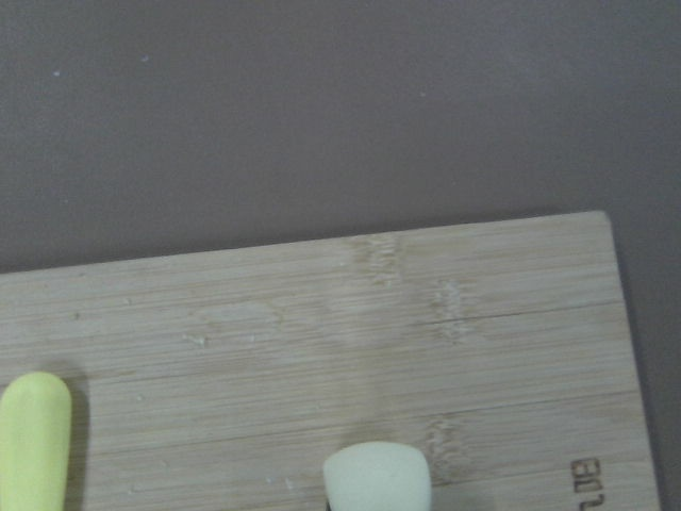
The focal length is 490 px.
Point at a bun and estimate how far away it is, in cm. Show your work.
Location: (379, 479)
Endpoints: (324, 476), (430, 476)
Apparent span = 430 - 324 = 106 px
Actual span ≈ 3.2 cm
Distance = focal length × actual span / apparent span = 490 × 3.2 / 106 = 14.8 cm
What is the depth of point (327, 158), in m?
0.198
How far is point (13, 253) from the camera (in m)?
0.190
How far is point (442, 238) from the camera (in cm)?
17.8
